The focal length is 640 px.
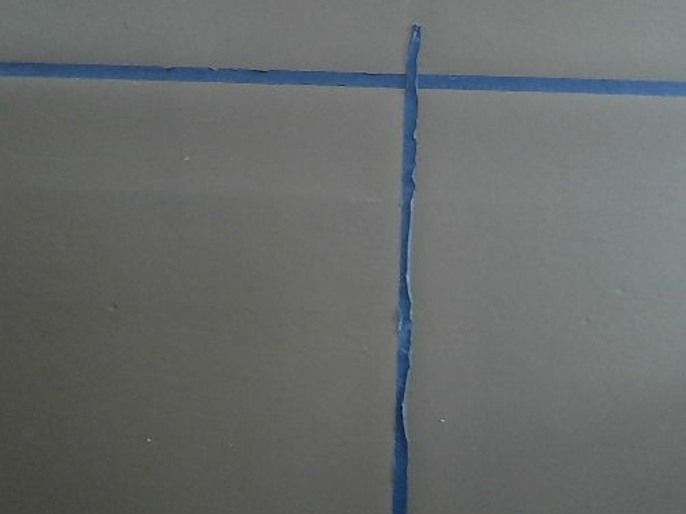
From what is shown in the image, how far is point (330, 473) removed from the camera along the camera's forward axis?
0.421 m

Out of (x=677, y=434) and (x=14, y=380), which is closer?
(x=677, y=434)

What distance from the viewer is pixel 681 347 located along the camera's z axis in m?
0.410

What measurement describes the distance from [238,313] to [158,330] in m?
0.055

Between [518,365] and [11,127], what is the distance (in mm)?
378

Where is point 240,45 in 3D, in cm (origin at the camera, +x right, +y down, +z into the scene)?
(-7.0, -14.4, 43.4)

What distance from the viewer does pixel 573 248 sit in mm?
416

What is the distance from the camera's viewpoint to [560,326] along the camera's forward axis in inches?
16.34

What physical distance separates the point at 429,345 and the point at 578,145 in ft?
0.543

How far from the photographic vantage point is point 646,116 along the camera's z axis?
415 millimetres

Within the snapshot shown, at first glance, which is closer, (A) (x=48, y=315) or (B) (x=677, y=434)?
(B) (x=677, y=434)

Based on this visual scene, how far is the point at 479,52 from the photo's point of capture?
423 millimetres

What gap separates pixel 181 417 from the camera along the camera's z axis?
1.406ft

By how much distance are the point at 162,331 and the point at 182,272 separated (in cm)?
4.2

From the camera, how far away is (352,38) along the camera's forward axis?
42.9 cm

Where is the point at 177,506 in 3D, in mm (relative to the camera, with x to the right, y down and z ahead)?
(-110, 166, 427)

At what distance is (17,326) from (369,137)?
269 millimetres

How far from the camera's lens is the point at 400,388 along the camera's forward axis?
1.378 feet

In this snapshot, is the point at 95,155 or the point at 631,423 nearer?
the point at 631,423

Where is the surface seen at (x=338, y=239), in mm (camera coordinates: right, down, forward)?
(-3, -11, 425)

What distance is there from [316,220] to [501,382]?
0.162 metres
